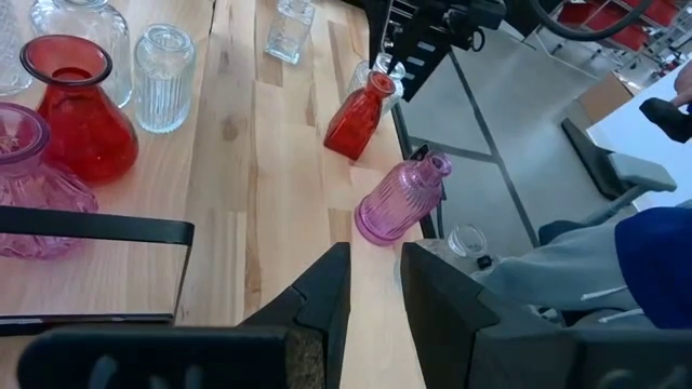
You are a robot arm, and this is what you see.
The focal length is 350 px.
Input: Suppose the ribbed pink vase at (404, 198) is to be moved into the round red vase at (92, 146)'s column of the photo. Is the needed shift toward the right?
Output: no
Input: Moving the ribbed pink vase at (404, 198) and the round red vase at (92, 146) only sideways so that one eclipses the other as seen from the camera, which gets eclipsed, the round red vase at (92, 146) or the ribbed pink vase at (404, 198)?
Output: the ribbed pink vase
Input: Suppose a depth sensor read the smaller pink vase at (41, 187) as exactly as far away as the ribbed pink vase at (404, 198), and the reading for the ribbed pink vase at (404, 198) was accurate. Was the reading for the smaller pink vase at (41, 187) too high or too low?
Output: too high
Input: If this photo were rotated a quarter turn counterclockwise, would the round red vase at (92, 146) end up below or above the ribbed pink vase at (404, 198)?
Output: below
Input: If the smaller pink vase at (41, 187) were moved across to the opposite side of the gripper, which way would it go in the image, right or left?
Output: right
